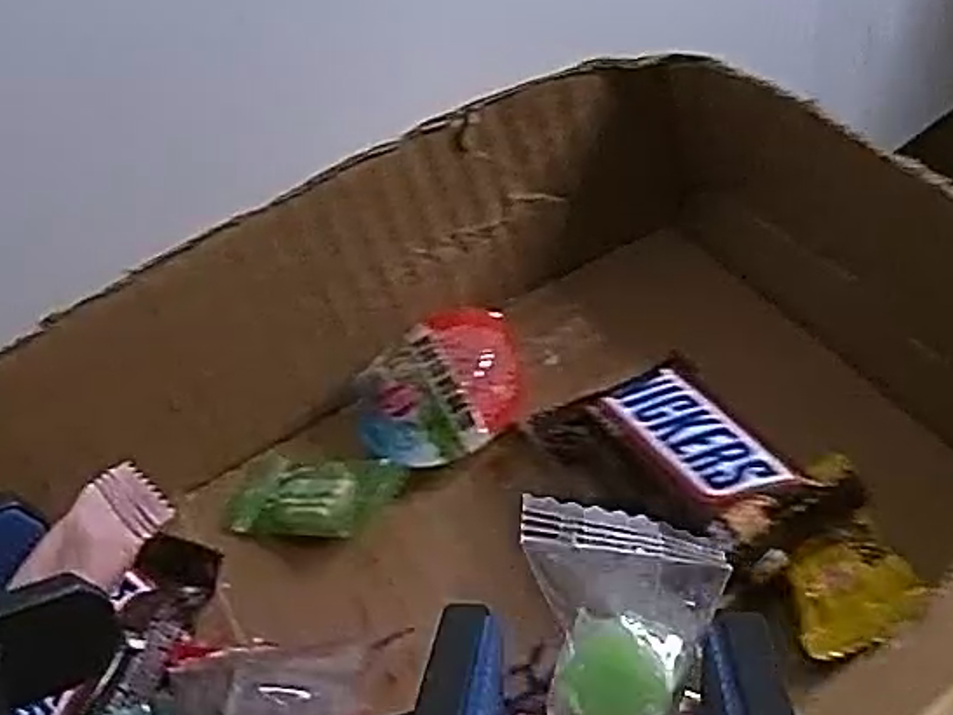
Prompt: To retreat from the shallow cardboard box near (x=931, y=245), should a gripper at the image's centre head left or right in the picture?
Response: left

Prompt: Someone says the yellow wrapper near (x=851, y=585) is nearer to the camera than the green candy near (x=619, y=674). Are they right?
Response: no

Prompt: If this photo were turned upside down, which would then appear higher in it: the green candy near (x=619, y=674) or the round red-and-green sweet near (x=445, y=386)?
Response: the green candy

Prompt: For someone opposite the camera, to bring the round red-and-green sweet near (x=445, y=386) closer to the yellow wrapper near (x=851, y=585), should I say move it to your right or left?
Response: left

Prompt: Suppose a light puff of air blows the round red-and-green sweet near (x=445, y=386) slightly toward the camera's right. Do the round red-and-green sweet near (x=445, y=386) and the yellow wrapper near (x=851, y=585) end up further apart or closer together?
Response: closer together

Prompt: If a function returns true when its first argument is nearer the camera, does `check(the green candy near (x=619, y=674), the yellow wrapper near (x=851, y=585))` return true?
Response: yes

